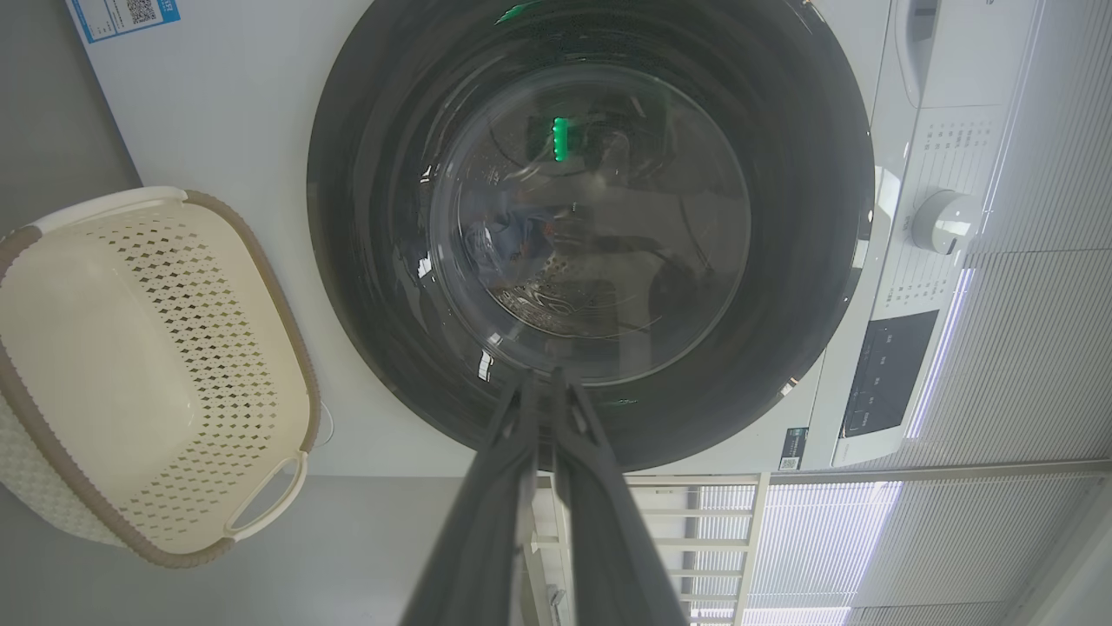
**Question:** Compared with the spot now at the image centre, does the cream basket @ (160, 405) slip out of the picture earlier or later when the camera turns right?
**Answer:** earlier

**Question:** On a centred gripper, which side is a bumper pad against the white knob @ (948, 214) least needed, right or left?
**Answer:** left

